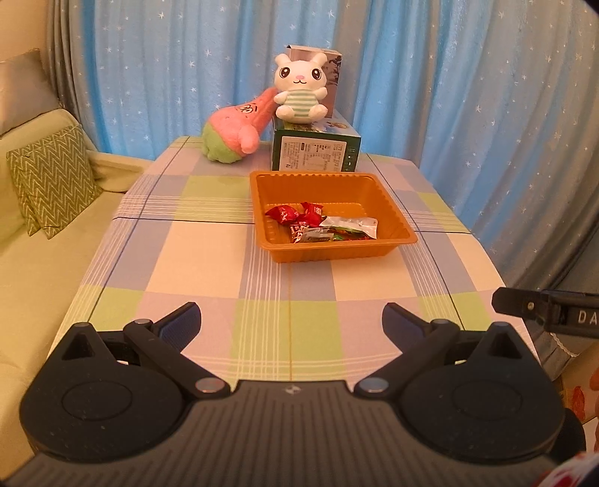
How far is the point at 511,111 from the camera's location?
0.693 m

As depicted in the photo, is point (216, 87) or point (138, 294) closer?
point (138, 294)

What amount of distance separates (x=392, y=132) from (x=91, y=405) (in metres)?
1.039

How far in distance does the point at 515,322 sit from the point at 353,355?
34.9cm

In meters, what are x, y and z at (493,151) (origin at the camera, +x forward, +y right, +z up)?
(0.796, 0.743, 0.315)

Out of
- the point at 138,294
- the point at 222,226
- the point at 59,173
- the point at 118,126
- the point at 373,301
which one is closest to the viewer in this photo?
the point at 138,294

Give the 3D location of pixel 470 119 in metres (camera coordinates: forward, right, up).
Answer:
(0.775, 0.629, 0.415)

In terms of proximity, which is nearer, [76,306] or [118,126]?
[76,306]

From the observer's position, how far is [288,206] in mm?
516

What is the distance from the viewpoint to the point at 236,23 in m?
0.732

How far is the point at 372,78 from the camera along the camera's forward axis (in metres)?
0.798

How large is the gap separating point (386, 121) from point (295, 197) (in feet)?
1.861

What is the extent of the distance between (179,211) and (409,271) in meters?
0.460

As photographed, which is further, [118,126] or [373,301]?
[118,126]

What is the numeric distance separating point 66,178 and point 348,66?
116.8cm

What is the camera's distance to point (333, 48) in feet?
2.358

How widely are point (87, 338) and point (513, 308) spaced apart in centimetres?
26.4

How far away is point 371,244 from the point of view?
43.0cm

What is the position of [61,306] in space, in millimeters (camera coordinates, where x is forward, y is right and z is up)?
(646, -737, -221)

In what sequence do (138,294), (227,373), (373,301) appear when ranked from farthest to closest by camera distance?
(373,301) → (138,294) → (227,373)

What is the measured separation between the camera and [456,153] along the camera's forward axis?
87.3cm

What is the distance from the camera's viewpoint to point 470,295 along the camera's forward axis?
442 millimetres

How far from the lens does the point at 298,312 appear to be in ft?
1.284
